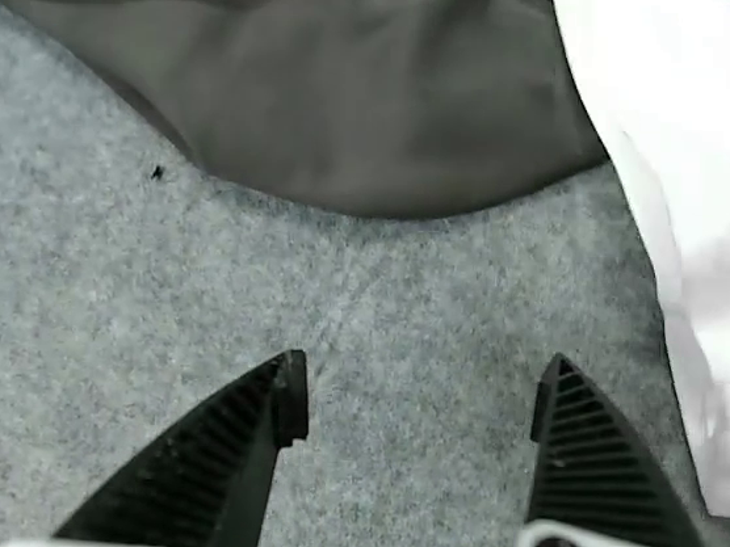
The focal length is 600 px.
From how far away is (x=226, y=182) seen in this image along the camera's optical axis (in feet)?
0.763

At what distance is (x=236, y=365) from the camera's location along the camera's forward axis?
0.736 ft

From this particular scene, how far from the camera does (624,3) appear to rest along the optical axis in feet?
0.763

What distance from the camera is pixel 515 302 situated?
226 millimetres

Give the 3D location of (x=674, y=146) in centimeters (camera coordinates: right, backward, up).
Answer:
(11.2, -22.6, 4.6)

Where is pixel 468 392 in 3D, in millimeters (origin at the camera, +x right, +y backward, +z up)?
(38, -224, -44)

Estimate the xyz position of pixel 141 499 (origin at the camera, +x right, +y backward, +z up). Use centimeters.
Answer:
(-3.2, -8.4, -3.2)

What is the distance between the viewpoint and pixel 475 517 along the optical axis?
218 mm

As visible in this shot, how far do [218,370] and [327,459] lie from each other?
5.3 centimetres

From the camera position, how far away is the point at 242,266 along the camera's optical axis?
22.8 cm

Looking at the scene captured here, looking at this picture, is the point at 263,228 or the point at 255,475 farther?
the point at 263,228

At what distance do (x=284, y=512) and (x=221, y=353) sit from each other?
63 mm

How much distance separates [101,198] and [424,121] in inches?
5.19

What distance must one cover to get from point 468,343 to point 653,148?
98 millimetres

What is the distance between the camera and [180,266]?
22.9cm

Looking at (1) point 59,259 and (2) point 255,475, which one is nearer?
(2) point 255,475

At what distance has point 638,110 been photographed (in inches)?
8.98

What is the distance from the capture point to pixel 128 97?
23.6 centimetres

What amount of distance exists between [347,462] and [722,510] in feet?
0.420

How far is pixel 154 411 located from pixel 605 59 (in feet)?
0.709
